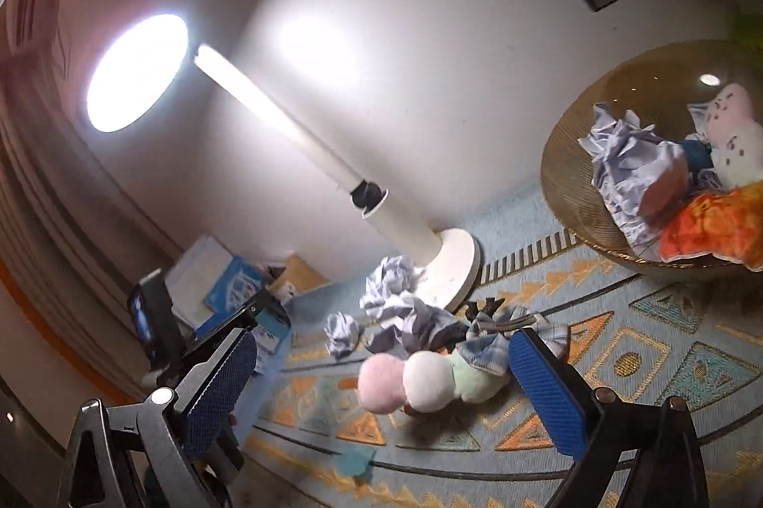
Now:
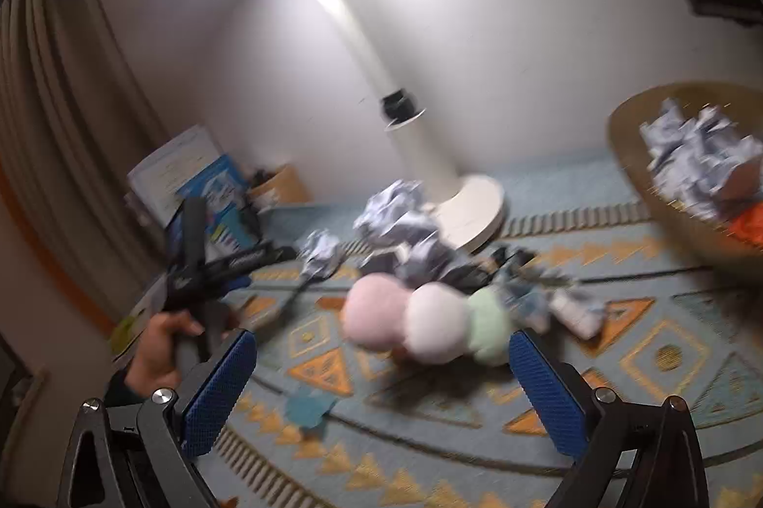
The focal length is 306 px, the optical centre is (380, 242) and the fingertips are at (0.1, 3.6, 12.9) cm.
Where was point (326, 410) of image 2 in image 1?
[369, 459]
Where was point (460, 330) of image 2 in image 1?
[445, 383]
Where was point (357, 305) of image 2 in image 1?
[364, 383]
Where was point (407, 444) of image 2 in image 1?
[429, 473]
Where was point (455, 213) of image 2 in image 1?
[439, 272]
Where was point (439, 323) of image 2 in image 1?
[428, 382]
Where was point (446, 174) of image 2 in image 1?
[424, 238]
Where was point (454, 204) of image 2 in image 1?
[437, 264]
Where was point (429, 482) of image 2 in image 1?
[448, 498]
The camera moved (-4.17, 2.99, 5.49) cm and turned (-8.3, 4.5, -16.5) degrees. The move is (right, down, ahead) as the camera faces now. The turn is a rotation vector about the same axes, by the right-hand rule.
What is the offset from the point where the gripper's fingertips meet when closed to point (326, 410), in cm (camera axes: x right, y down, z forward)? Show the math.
Match in image 1: (369, 459)
Lens distortion: too large to triangulate
Estimated depth ≈ 20.3 cm
Right of the camera ≈ -4.1 cm
Down from the camera ≈ 12.7 cm
From the fingertips = (right, down, depth) − fingertips = (-4.1, 12.7, 20.3) − (0.1, 3.6, 12.9) = (-4.2, 9.1, 7.4) cm
Would closing now pinch that exact spot? no
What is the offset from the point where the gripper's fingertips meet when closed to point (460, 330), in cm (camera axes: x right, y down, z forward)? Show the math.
Match in image 1: (445, 383)
Lens distortion: small
Without the rotation = (445, 383) rotated by (8.3, -4.5, 16.5) degrees = (384, 340)
Shift in x = 384 − 460 = -76 px
Pixels from centre = 384 − 380 = 4 px
Depth = (focal length × move right − pixels from centre × move ahead) / shift = (306 × (-4.17) − 4 × 5.49) / (-76) = (-1276.02 − 21.96) / (-76) = -1297.98 / (-76) = 17.1 cm
Right of the camera ≈ 4.7 cm
Down from the camera ≈ 5.2 cm
From the fingertips = (right, down, depth) − fingertips = (4.7, 5.2, 17.1) − (0.1, 3.6, 12.9) = (4.6, 1.6, 4.2) cm
Would closing now pinch that exact spot? no
